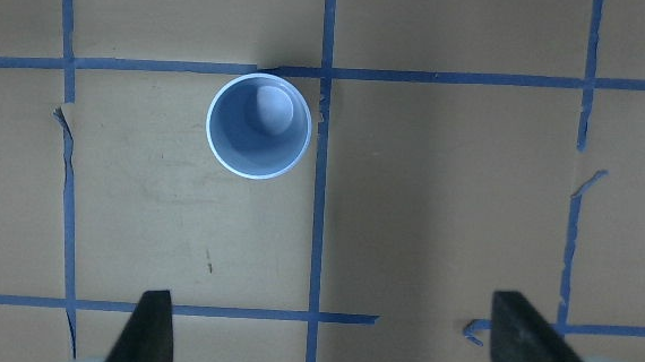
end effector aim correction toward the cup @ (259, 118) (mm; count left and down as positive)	41, -17
